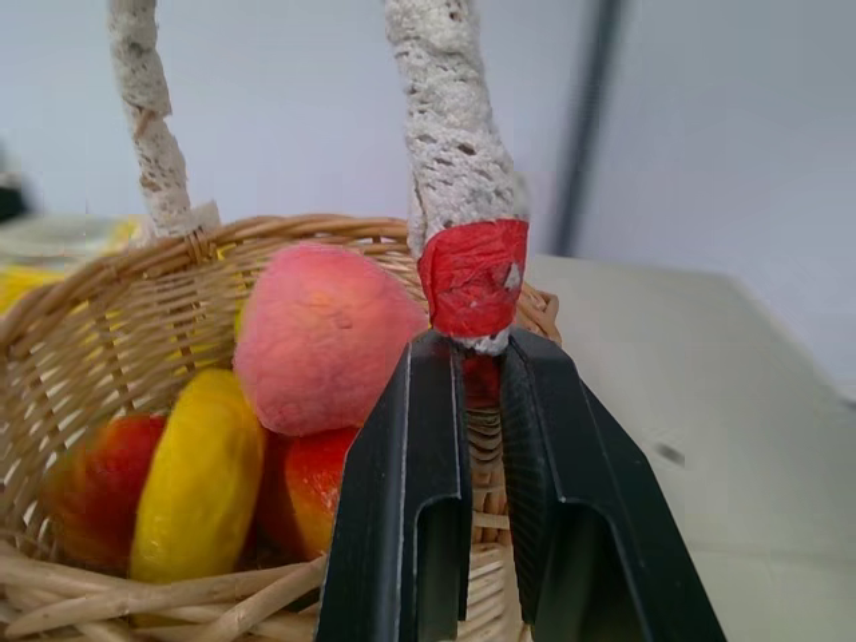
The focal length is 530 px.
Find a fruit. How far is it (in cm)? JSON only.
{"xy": [331, 321], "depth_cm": 17.2}
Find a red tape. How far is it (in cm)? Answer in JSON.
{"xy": [468, 260], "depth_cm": 8.3}
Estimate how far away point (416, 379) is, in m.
0.074
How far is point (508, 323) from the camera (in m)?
0.085
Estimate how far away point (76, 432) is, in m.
0.215
